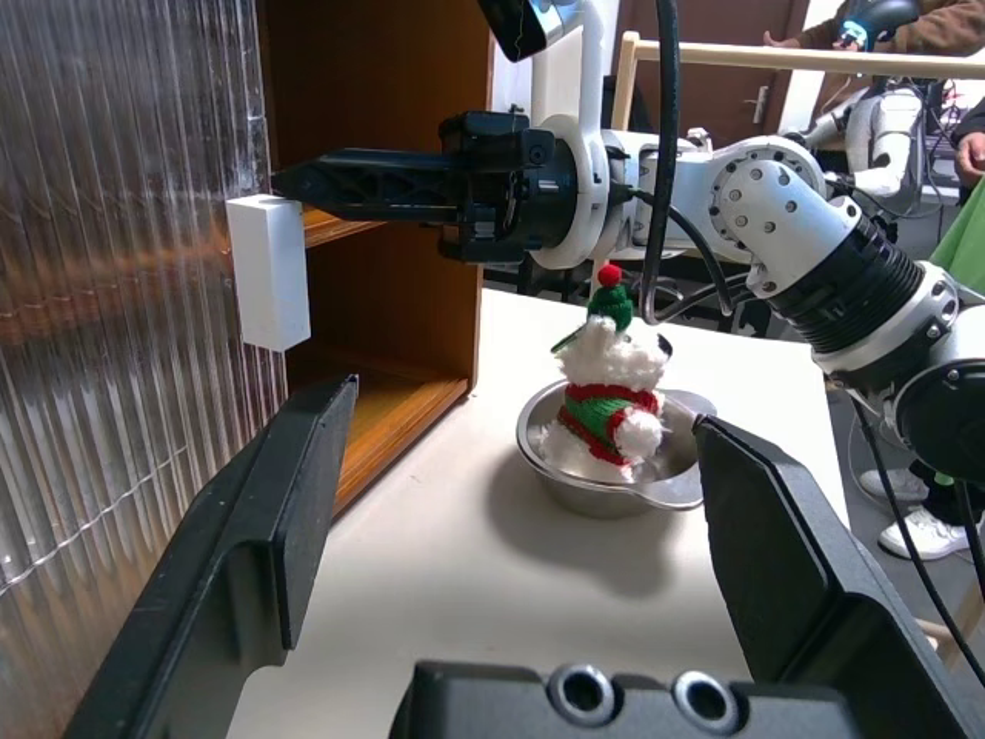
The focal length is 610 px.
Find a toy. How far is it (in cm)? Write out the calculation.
Position in the image: (607, 427)
Endpoints: (592, 479), (626, 295)
Size in the image = √((626 − 592)² + (479 − 295)²) = 187 px
Real size ≈ 11.0 cm
Depth = focal length × real size / size in the image = 610 × 11.0 / 187 = 35.9 cm
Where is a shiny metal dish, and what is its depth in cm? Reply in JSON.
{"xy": [662, 484], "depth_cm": 34.4}
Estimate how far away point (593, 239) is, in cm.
26.5
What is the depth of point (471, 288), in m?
0.446
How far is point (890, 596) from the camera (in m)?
0.067
